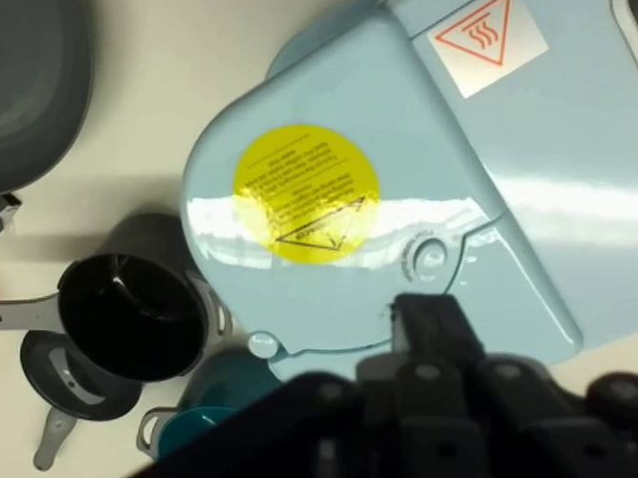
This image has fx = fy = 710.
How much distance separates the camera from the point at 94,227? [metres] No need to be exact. 0.58 m.
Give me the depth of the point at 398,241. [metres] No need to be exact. 0.31 m.
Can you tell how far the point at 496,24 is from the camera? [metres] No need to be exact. 0.27 m.
